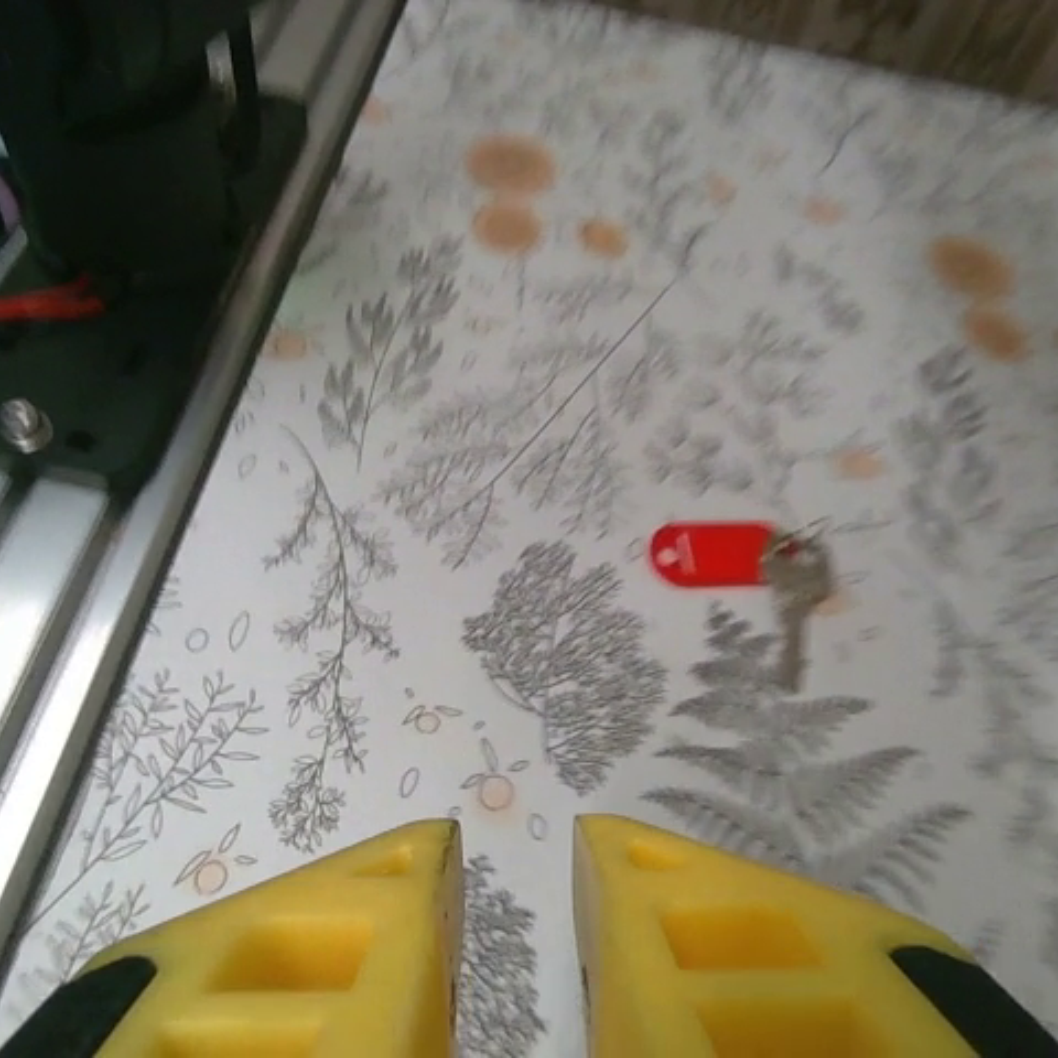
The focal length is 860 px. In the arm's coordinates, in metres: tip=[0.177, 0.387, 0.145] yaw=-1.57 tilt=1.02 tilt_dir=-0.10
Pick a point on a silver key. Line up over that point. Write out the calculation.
Silver key: pixel (799, 574)
Going straight down, the gripper lands at: (426, 980)
Error right in the picture ≈ 0.113 m
Error up in the picture ≈ 0.115 m
Picture right, in the arm's axes = (cos(yaw), sin(yaw)) = (cos(-1.57), sin(-1.57)) = (0.001, -1.000)
Picture up, in the arm's axes = (-sin(yaw), cos(yaw)) = (1.000, 0.001)
Move = error right × picture right + error up × picture up = 0.113 × (0.001, -1.000) + 0.115 × (1.000, 0.001) = (0.115, -0.113) m
Target = tip + move = (0.177, 0.387) + (0.115, -0.113) = (0.292, 0.274) m
Distance to move = √(0.115² + (-0.113)²) = 0.161 m
Lined up before moving (within 0.02 m)? 0.161 ≥ 0.02, so no
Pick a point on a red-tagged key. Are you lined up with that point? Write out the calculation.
Red-tagged key: pixel (691, 552)
Going straight down, the gripper lands at: (426, 980)
Error right in the picture ≈ 0.078 m
Error up in the picture ≈ 0.120 m
Picture right, in the arm's axes = (cos(yaw), sin(yaw)) = (cos(-1.57), sin(-1.57)) = (0.001, -1.000)
Picture up, in the arm's axes = (-sin(yaw), cos(yaw)) = (1.000, 0.001)
Move = error right × picture right + error up × picture up = 0.078 × (0.001, -1.000) + 0.120 × (1.000, 0.001) = (0.120, -0.078) m
Target = tip + move = (0.177, 0.387) + (0.120, -0.078) = (0.297, 0.309) m
Distance to move = √(0.120² + (-0.078)²) = 0.143 m
Lined up (within 0.02 m)? 0.143 ≥ 0.02, so no
